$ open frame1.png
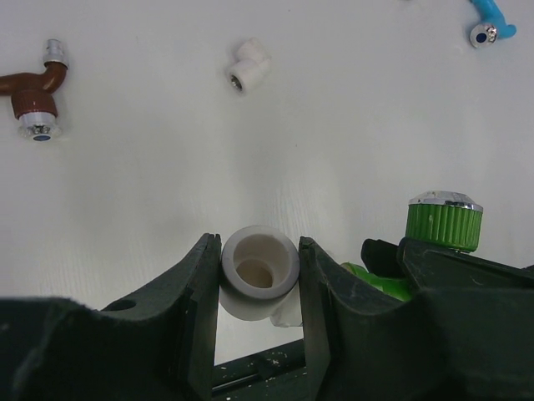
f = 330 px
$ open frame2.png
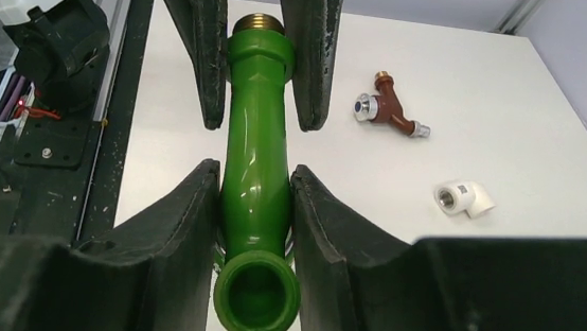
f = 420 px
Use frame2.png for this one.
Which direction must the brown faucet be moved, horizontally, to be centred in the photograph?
Left.
